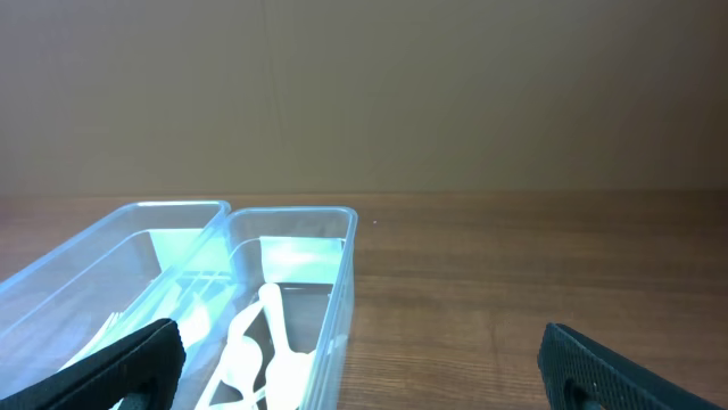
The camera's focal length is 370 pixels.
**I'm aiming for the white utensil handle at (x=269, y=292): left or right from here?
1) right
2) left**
2) left

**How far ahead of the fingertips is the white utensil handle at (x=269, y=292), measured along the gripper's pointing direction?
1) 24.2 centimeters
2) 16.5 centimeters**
1) 24.2 centimeters

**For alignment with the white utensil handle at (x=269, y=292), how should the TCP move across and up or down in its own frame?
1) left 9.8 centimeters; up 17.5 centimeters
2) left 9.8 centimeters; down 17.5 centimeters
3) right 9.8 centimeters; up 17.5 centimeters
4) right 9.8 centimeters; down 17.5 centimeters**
2) left 9.8 centimeters; down 17.5 centimeters

